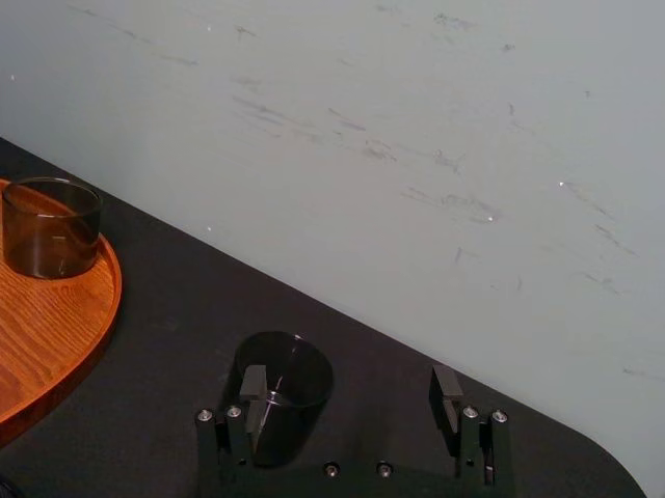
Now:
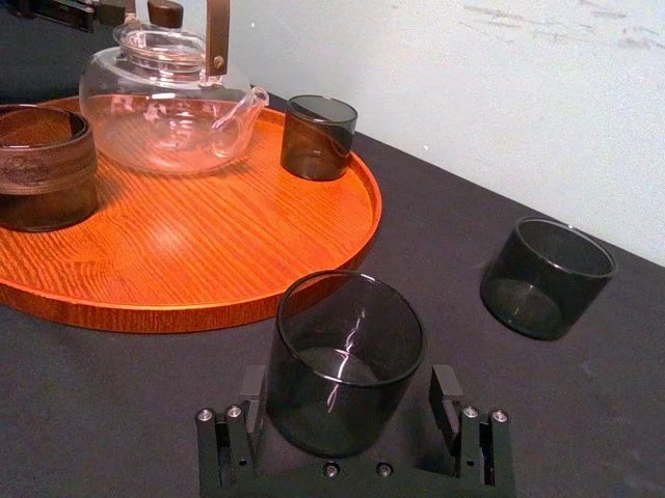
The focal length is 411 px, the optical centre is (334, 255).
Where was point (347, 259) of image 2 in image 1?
[29, 403]
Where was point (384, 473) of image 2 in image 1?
on the gripper
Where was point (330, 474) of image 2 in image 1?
on the gripper
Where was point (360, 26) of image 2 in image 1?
[131, 98]
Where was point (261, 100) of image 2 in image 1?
out of view
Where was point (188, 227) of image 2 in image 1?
out of view
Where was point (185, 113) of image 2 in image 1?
out of view
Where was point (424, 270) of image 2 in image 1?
[154, 391]
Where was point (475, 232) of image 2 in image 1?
[234, 332]
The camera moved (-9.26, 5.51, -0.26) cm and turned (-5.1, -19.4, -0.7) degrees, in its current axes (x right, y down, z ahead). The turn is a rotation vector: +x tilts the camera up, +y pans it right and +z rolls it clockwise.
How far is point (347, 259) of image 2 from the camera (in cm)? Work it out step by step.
Match in image 1: (29, 403)
Lens distortion: small
Without the rotation = (29, 403) rotated by (5.1, 19.4, 0.7) degrees = (210, 341)
Parallax in x = 210 − 347 = -137 px
Pixels from centre = 210 − 334 = -124 px
Depth = (focal length × move right − pixels from centre × move ahead) ÷ parallax = (411 × (-9.26) − (-124) × (-0.26)) ÷ (-137) = (-3805.86 − 32.24) ÷ (-137) = -3838.1 ÷ (-137) = 28.0 cm
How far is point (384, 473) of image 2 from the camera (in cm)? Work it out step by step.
Match in image 1: it moves with the camera, so can't triangulate
Depth ≈ 12.5 cm
